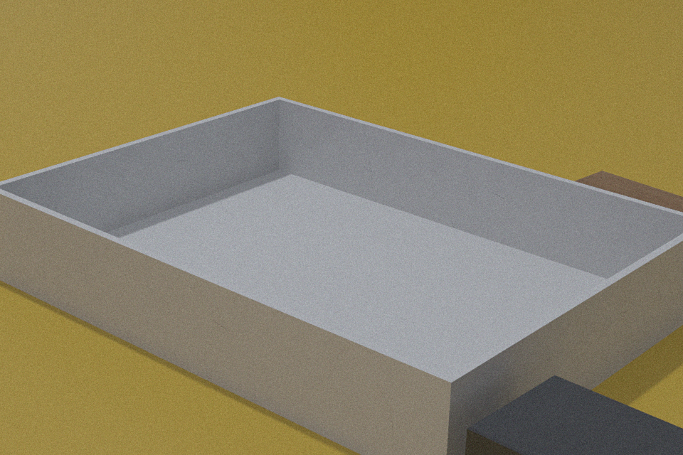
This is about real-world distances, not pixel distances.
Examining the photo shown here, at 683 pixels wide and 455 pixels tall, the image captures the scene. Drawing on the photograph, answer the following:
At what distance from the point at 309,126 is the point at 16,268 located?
0.206 metres

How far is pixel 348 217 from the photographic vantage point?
72.5 cm

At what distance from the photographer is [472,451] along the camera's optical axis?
45.8 centimetres

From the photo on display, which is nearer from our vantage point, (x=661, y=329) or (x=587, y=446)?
(x=587, y=446)

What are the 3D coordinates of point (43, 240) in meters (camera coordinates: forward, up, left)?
(0.612, -0.006, 0.139)

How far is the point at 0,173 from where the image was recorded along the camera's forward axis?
2.572 feet

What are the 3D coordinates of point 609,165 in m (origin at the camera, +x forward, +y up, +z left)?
(0.824, 0.039, -0.168)

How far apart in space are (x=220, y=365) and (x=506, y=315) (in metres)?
0.146

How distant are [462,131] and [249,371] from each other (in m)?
0.380

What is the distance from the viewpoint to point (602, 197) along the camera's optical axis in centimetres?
64.7

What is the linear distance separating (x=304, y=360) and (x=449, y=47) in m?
0.607

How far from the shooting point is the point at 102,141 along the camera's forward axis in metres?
0.842

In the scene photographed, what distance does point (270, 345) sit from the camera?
20.74 inches

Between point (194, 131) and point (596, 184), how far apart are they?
0.222m

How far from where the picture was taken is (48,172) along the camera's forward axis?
657 mm

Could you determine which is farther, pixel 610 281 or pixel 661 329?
pixel 661 329

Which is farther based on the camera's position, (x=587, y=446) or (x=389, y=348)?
(x=389, y=348)

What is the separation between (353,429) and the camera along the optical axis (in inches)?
20.03

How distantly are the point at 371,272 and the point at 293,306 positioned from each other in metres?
0.055

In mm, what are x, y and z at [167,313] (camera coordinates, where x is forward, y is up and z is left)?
(566, -37, 75)

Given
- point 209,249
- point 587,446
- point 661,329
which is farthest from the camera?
point 209,249

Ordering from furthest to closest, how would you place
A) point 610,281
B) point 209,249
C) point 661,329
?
point 209,249
point 661,329
point 610,281

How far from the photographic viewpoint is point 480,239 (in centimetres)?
70.2
